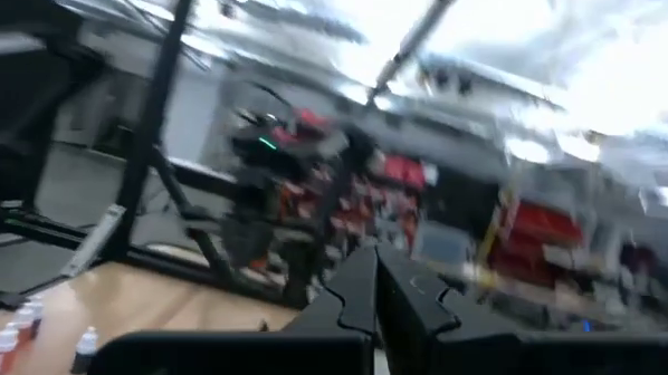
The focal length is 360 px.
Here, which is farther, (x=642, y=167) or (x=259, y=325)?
(x=642, y=167)

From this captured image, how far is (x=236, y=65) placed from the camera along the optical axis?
14.136ft

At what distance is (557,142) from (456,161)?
44.32 inches

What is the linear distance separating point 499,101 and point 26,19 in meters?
4.148

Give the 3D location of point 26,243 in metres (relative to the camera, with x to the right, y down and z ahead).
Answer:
(-2.169, 0.397, 2.550)

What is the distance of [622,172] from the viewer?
3.905 meters

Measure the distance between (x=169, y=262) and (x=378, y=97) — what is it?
12.372 feet

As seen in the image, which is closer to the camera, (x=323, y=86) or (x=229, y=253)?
(x=229, y=253)

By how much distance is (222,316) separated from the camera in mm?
605

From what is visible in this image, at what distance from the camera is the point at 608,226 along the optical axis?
3.891 meters

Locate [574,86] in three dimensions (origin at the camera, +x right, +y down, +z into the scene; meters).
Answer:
(2.425, -1.019, 3.597)

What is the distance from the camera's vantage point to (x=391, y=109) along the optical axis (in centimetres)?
419.3

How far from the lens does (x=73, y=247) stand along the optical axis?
0.690 meters

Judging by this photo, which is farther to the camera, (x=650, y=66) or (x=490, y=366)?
(x=650, y=66)

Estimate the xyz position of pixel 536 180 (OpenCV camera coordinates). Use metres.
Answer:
(2.271, -0.082, 4.000)

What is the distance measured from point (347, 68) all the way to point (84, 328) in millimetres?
4038

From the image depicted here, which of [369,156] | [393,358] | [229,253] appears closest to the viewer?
[393,358]

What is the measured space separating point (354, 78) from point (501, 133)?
1.776 metres

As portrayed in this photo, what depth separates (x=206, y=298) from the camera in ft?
2.145

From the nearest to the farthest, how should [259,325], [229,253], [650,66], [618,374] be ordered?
[618,374], [229,253], [259,325], [650,66]

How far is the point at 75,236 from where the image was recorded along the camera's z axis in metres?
0.709

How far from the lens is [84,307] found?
20.10 inches

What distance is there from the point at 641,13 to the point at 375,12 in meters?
2.106
